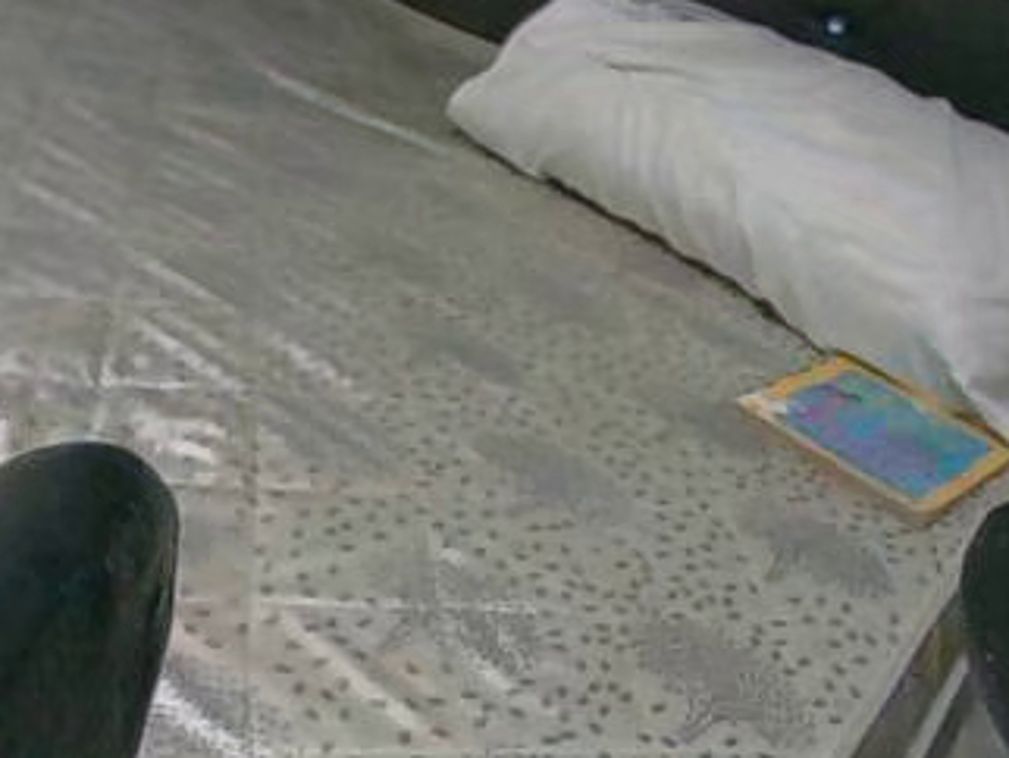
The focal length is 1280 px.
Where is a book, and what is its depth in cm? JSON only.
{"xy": [857, 418], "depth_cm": 95.3}
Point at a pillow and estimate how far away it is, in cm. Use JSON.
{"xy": [913, 236], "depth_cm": 101.2}
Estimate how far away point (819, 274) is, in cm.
103.7
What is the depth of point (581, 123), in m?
1.150
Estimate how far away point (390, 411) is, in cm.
81.9
